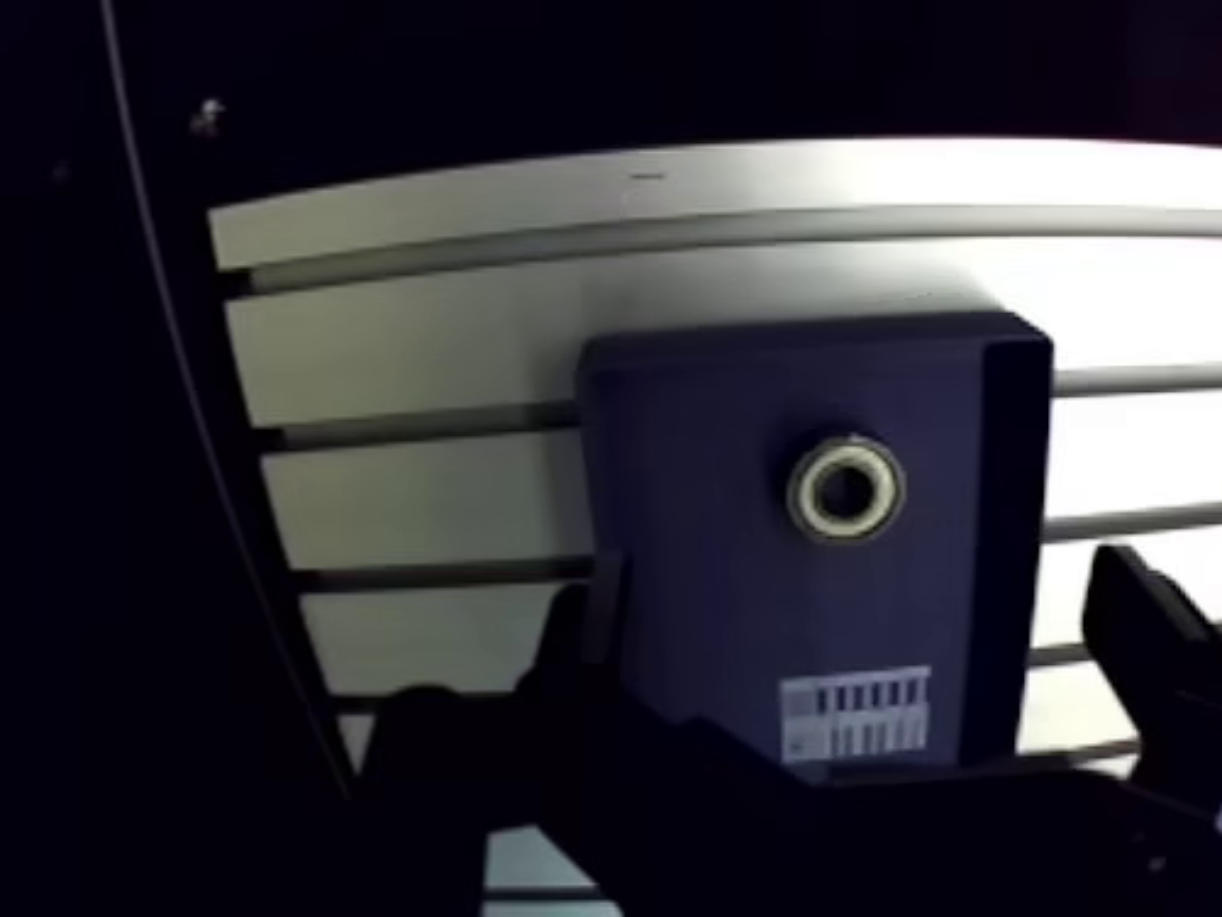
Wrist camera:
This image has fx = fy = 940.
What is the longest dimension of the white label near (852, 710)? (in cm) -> 5.1 centimetres.
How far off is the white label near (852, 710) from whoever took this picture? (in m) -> 0.303 metres.
